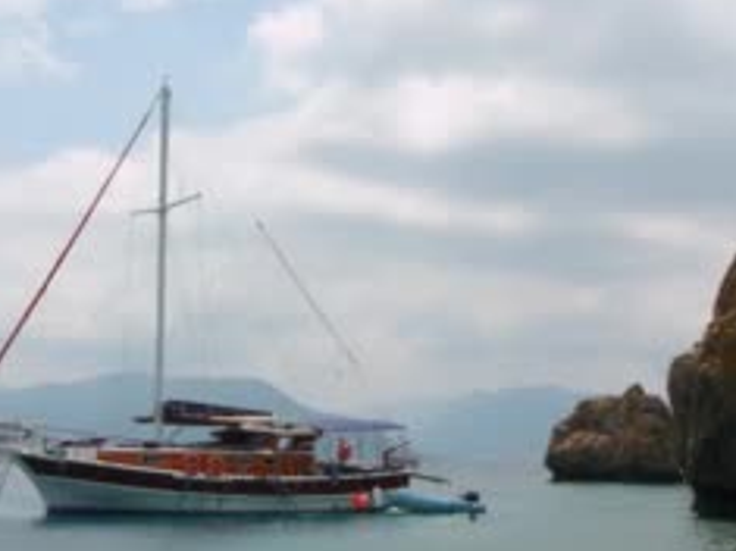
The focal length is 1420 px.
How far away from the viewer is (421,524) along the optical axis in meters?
77.2

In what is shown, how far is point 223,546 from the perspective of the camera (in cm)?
5632

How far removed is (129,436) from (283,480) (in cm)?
990

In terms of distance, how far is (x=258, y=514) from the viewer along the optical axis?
7093 cm

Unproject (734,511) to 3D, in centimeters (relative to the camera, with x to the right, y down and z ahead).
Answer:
(1781, 1167, 7465)

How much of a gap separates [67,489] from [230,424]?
9911 millimetres

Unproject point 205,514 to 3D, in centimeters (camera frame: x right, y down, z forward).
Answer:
(-790, 1155, 6852)

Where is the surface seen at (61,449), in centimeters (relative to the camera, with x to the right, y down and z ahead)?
(-1454, 829, 6640)

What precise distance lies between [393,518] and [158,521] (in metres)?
18.0

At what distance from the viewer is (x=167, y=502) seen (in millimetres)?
67468

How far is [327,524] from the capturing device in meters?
72.9

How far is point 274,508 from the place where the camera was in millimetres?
72236

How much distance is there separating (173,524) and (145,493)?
224 centimetres

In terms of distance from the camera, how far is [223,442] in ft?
239

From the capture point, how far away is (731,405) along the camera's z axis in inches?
2728

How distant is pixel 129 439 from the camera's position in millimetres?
72096
